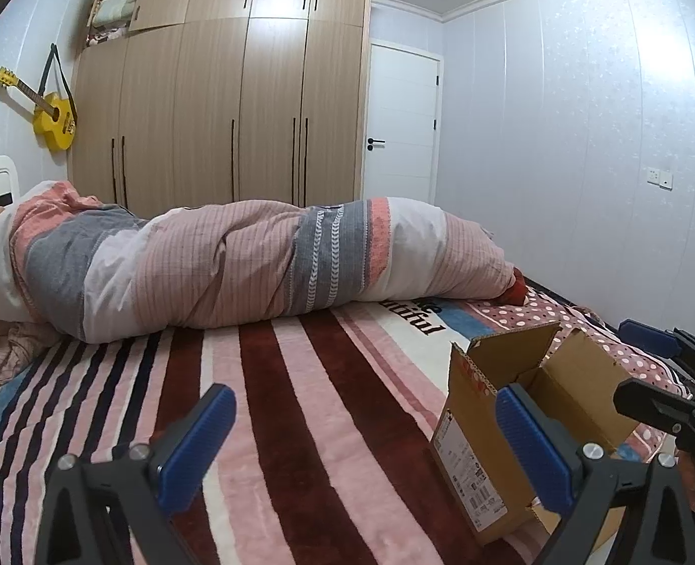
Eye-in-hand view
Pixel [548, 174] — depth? 1.72 m
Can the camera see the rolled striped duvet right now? yes
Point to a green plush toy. not in view
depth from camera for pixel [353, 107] 1.94 m
